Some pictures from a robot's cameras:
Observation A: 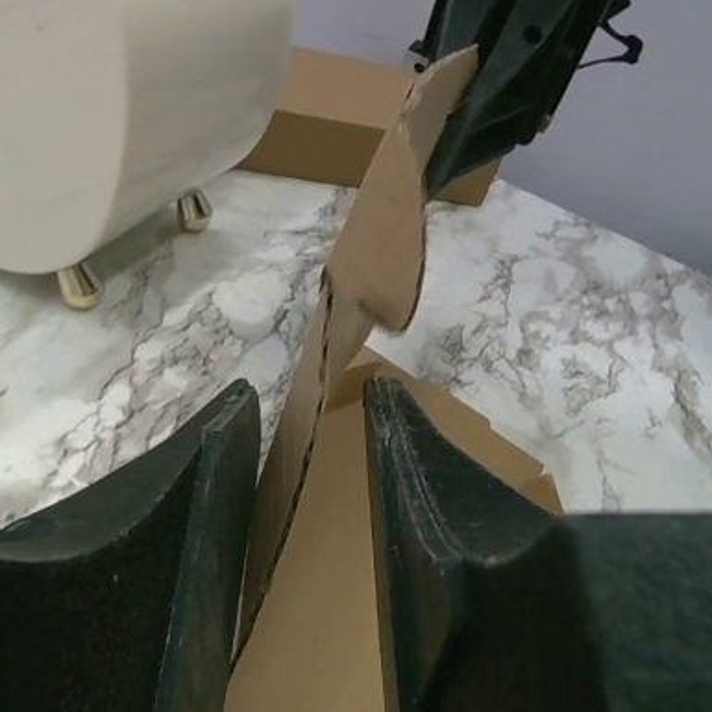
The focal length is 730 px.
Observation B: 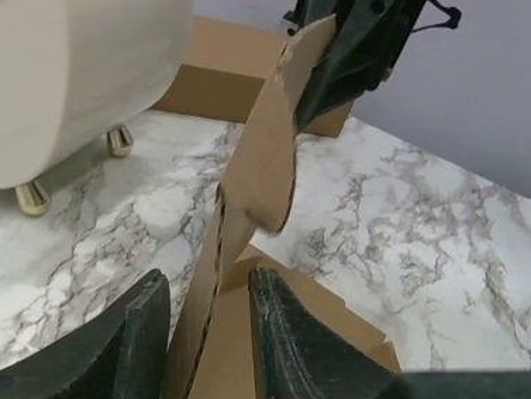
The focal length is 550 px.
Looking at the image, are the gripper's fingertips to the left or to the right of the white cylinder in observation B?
right

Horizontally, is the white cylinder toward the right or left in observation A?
left

